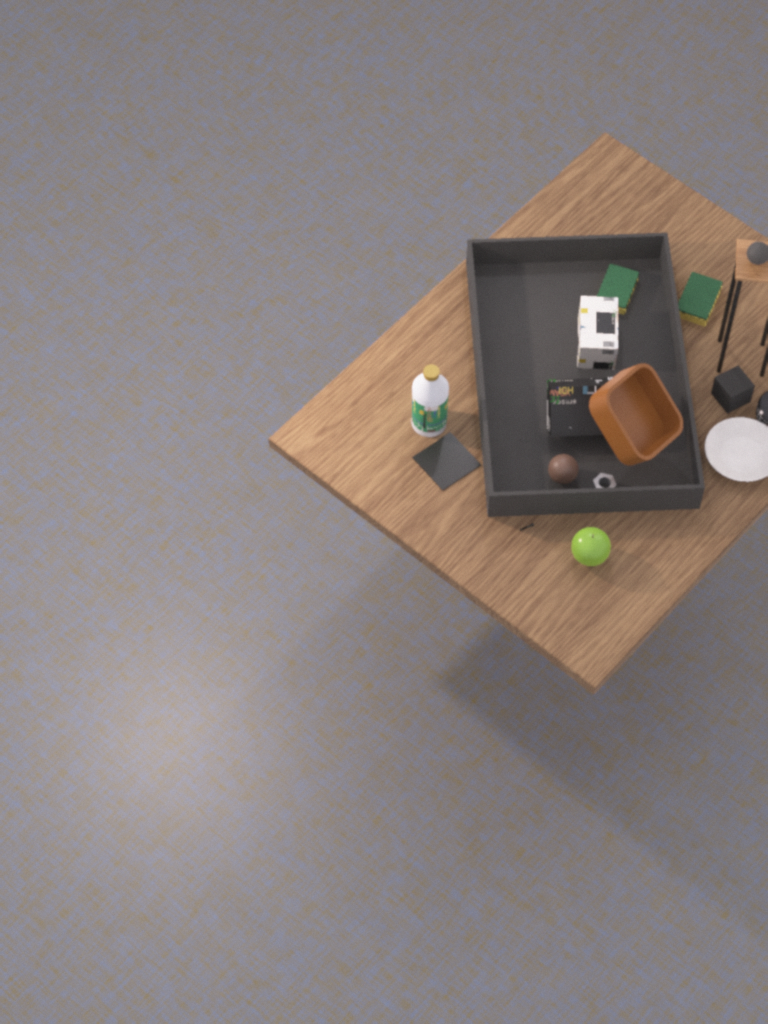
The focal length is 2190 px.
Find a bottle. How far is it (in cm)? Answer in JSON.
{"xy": [430, 402], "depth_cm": 409.4}
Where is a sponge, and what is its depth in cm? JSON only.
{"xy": [619, 285], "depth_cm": 435.0}
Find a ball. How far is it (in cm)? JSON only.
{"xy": [757, 253], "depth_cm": 399.3}
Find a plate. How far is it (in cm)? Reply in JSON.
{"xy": [739, 449], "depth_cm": 417.9}
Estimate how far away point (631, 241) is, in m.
4.37
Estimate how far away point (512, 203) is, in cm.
532.0
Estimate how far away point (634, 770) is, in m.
4.54
